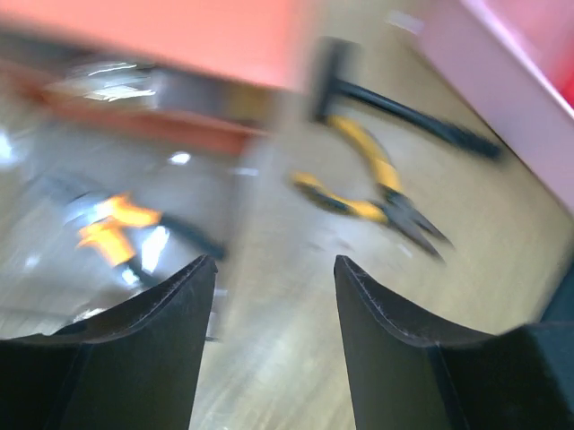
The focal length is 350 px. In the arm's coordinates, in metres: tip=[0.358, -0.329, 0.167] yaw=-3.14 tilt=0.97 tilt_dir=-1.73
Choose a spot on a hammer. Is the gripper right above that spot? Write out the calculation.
Hammer: pixel (334, 85)
Where the gripper would land: (240, 255)
Gap right in the image ≈ 0.080 m
Gap up in the image ≈ 0.150 m
Image right, in the arm's axes = (cos(yaw), sin(yaw)) = (cos(-3.14), sin(-3.14)) = (-1.000, -0.002)
Image up, in the arm's axes = (-sin(yaw), cos(yaw)) = (0.002, -1.000)
Move = gap right × image right + gap up × image up = 0.080 × (-1.000, -0.002) + 0.150 × (0.002, -1.000) = (-0.080, -0.150) m
Goal = tip + move = (0.358, -0.329) + (-0.080, -0.150) = (0.278, -0.479) m
Distance to move = √((-0.080)² + (-0.150)²) = 0.170 m
Lined up (within 0.02 m)? 0.170 ≥ 0.02, so no
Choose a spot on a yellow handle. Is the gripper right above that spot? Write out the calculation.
Yellow handle: pixel (386, 174)
Where the gripper would land: (240, 255)
Gap right in the image ≈ 0.126 m
Gap up in the image ≈ 0.071 m
Image right, in the arm's axes = (cos(yaw), sin(yaw)) = (cos(-3.14), sin(-3.14)) = (-1.000, -0.002)
Image up, in the arm's axes = (-sin(yaw), cos(yaw)) = (0.002, -1.000)
Move = gap right × image right + gap up × image up = 0.126 × (-1.000, -0.002) + 0.071 × (0.002, -1.000) = (-0.126, -0.071) m
Goal = tip + move = (0.358, -0.329) + (-0.126, -0.071) = (0.232, -0.400) m
Distance to move = √((-0.126)² + (-0.071)²) = 0.145 m
Lined up (within 0.02 m)? 0.145 ≥ 0.02, so no
